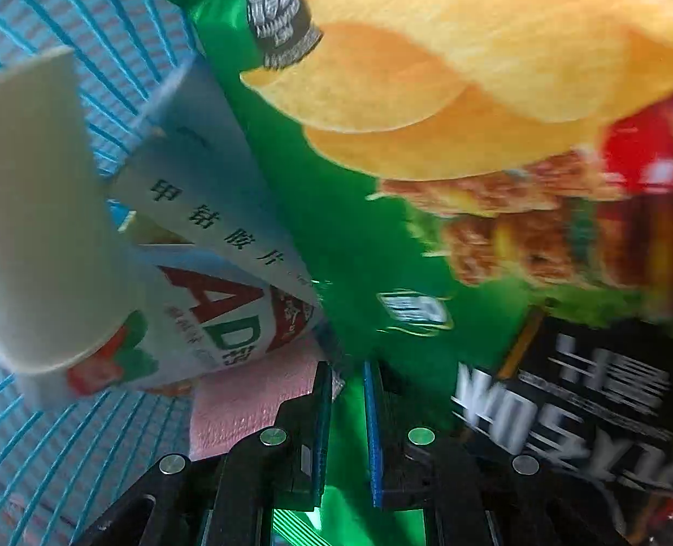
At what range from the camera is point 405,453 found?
0.075 metres

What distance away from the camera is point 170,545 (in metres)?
0.043

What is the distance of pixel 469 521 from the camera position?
0.048m

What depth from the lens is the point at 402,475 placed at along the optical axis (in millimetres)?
69

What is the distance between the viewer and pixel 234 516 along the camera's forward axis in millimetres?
50

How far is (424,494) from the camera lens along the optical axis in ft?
0.208

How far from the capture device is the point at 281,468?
71 millimetres

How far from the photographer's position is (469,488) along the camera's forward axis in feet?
0.187

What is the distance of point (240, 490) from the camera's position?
5.6 centimetres
